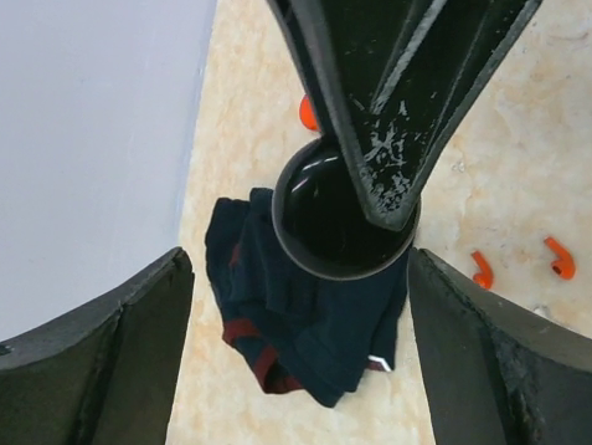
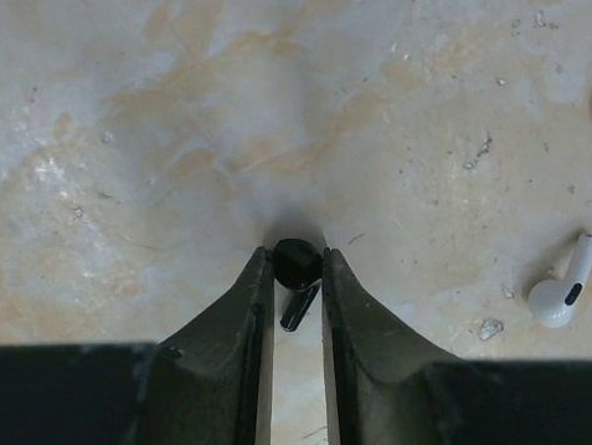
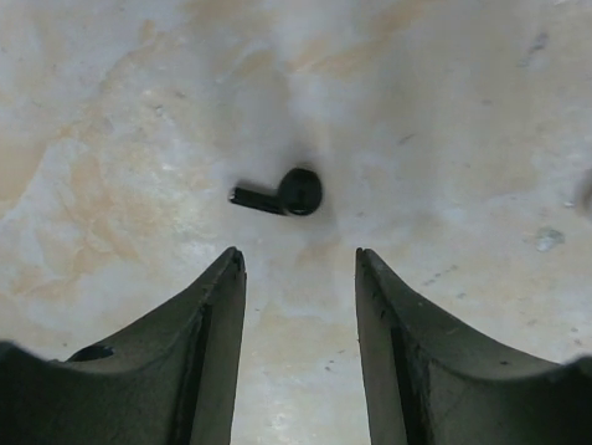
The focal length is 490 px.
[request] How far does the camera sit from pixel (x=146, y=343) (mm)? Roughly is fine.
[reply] 80
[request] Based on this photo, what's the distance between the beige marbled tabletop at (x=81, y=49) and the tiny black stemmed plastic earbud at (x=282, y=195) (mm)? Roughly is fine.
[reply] 83
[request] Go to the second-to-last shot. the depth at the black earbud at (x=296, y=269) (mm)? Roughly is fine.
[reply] 149
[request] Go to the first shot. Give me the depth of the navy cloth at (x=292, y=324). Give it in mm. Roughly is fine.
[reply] 458
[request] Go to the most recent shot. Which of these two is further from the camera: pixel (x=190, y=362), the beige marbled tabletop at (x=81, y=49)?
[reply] beige marbled tabletop at (x=81, y=49)
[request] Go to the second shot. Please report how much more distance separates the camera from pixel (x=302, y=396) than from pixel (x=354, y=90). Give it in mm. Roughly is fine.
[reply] 41
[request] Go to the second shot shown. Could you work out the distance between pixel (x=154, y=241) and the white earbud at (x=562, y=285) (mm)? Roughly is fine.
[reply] 129
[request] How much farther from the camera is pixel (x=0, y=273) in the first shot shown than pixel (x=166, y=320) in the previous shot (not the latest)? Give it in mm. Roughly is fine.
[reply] 419
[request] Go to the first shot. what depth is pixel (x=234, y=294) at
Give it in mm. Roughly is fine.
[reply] 480
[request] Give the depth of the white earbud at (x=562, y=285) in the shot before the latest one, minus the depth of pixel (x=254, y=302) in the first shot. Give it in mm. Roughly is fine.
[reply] -322
